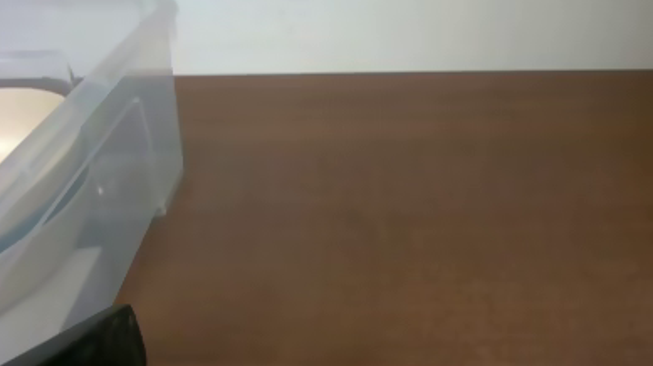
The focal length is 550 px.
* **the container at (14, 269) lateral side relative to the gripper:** Left
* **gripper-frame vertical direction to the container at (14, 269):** Down
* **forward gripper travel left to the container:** 105mm
